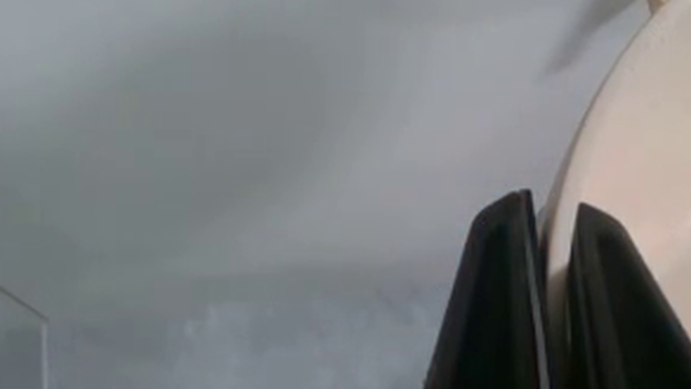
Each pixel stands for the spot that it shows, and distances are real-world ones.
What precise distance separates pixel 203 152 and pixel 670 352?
0.34 metres

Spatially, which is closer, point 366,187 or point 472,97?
point 472,97

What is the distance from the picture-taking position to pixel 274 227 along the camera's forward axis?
533mm

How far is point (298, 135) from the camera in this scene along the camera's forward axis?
0.40 metres

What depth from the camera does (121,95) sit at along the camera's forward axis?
338mm

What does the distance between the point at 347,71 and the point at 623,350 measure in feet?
0.89

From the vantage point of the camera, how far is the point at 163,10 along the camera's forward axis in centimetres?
28.4

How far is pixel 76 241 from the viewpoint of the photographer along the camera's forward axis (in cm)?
51.1

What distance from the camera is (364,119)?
386 mm

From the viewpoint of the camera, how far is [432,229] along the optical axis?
591mm

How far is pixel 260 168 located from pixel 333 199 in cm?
7.5

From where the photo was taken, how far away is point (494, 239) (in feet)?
0.33

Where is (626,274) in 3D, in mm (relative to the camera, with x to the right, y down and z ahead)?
(35, 10, 91)

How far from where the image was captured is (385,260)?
26.27 inches

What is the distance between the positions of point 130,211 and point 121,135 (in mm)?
103

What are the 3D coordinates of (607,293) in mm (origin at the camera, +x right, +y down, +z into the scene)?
(32, 12, 88)

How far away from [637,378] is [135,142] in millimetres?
334

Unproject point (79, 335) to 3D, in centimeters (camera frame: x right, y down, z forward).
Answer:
(-25.1, 13.9, 78.8)

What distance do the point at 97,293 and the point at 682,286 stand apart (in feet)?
1.83
